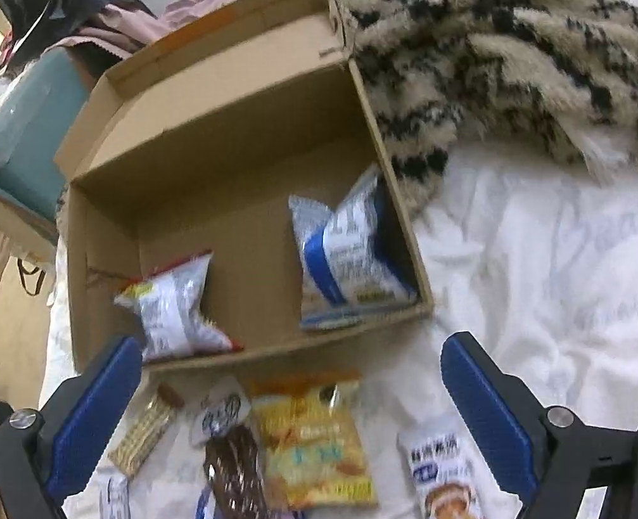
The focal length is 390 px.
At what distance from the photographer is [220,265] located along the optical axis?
363 millimetres

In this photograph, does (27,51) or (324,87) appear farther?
(27,51)

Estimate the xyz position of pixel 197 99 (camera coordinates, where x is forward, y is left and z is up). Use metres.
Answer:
(0.303, 0.103, 0.137)

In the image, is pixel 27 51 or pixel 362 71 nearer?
pixel 362 71

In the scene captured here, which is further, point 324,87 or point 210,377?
point 210,377

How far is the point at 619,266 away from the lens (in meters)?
0.227

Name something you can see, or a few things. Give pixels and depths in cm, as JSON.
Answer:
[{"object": "orange packet", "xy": [315, 444], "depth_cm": 23.9}]

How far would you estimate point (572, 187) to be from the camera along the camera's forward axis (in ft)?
0.895

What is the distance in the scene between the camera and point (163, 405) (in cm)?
32.8

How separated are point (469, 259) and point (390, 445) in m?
0.154

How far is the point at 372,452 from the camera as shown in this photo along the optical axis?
0.827 feet

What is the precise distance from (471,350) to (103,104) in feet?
1.517

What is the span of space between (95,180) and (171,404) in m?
0.222

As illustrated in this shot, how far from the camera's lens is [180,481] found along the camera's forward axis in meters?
0.285

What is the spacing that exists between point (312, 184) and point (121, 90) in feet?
0.939

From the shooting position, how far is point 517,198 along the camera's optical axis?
0.289 m

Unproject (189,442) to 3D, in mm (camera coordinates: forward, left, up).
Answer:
(304, 110, -164)

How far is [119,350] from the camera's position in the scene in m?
0.097
